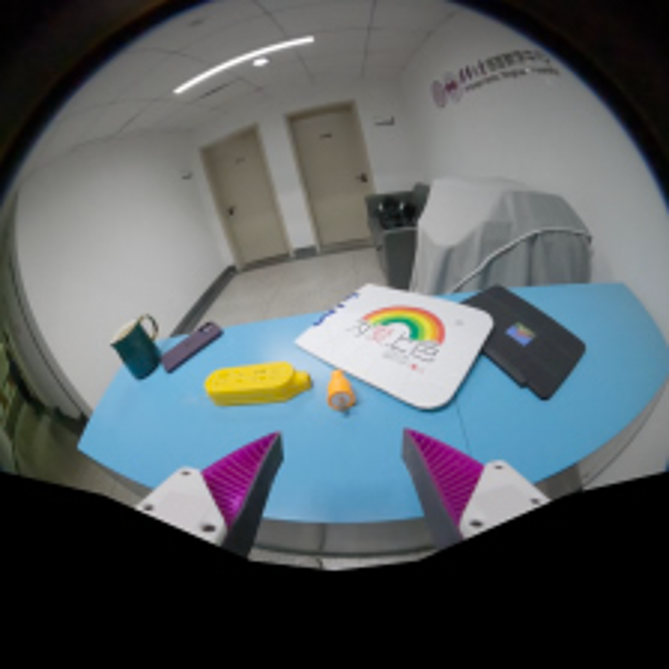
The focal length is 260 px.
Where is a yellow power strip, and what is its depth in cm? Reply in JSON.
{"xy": [255, 383], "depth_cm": 35.8}
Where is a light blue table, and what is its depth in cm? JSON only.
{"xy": [180, 434], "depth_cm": 34.0}
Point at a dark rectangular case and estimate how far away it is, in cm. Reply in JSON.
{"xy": [530, 335], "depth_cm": 33.9}
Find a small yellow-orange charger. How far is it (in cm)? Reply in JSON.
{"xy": [344, 392], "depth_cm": 32.1}
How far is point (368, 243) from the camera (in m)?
3.37
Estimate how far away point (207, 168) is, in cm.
274.8
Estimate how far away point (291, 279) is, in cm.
294.2
